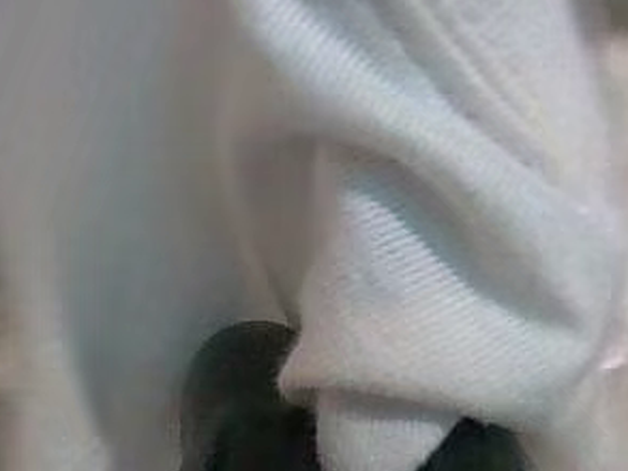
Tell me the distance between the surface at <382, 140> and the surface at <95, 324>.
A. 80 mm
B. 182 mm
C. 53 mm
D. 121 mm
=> C. 53 mm
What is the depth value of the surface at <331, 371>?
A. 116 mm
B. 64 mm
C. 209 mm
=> B. 64 mm
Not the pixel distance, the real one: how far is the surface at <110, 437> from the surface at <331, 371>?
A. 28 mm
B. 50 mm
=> B. 50 mm
